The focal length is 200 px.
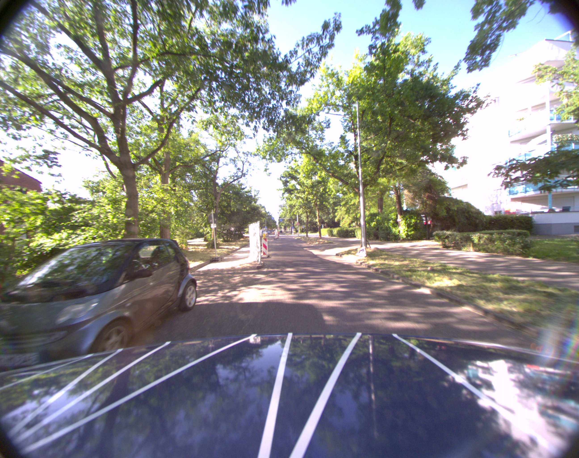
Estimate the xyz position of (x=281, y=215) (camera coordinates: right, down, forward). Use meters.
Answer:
(-3.68, -6.17, 78.13)

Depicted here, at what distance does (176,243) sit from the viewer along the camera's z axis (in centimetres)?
1678

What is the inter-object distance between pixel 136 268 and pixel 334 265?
312 inches

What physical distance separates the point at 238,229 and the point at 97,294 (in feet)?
102

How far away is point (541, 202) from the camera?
61.0ft

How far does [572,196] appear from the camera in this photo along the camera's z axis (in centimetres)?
1734

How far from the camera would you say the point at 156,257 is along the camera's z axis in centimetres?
377

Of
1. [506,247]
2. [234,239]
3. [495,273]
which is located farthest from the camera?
[234,239]

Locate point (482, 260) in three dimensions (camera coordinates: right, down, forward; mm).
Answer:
(8368, 1270, 8862)

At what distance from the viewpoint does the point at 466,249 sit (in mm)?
11263

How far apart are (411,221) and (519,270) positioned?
10.7m

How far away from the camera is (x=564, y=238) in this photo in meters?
13.9

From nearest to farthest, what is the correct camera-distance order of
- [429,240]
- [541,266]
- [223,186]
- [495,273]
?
[495,273] < [541,266] < [429,240] < [223,186]

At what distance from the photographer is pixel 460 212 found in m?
16.5

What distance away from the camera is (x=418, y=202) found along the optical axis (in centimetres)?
1828

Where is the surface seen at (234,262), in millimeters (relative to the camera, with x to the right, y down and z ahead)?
(-3182, 1777, 11513)

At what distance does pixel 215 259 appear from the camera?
12.6m

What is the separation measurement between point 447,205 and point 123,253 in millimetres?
20543

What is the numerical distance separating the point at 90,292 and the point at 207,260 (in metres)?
9.39

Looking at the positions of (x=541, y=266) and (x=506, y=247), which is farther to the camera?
(x=506, y=247)

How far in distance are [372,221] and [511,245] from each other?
1350cm

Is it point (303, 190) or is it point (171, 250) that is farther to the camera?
point (303, 190)

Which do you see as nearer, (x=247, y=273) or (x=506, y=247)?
(x=247, y=273)
